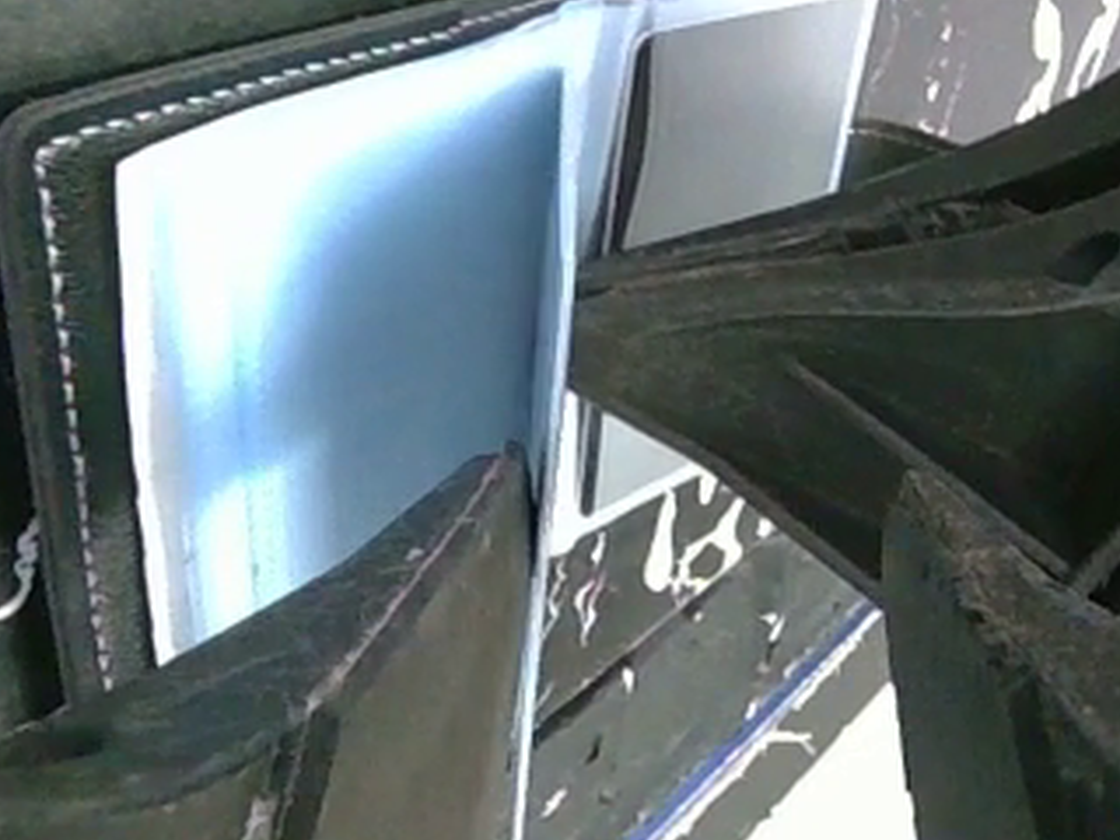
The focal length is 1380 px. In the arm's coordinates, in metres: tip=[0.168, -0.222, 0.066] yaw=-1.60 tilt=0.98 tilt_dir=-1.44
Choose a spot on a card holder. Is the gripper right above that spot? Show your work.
Card holder: pixel (61, 148)
Going straight down, the gripper lands at: (410, 328)
Offset right in the picture: about -0.030 m
Offset up in the picture: about 0.044 m
Picture right, in the arm's axes = (cos(yaw), sin(yaw)) = (cos(-1.60), sin(-1.60)) = (-0.029, -1.000)
Picture up, in the arm's axes = (-sin(yaw), cos(yaw)) = (1.000, -0.029)
Move = offset right * picture right + offset up * picture up = -0.030 * (-0.029, -1.000) + 0.044 * (1.000, -0.029) = (0.045, 0.029) m
New position = tip + move = (0.168, -0.222) + (0.045, 0.029) = (0.213, -0.193) m
Distance to move = sqrt(0.045^2 + 0.029^2) = 0.054 m
Lined up (within 0.02 m)? 0.054 >= 0.02, so no
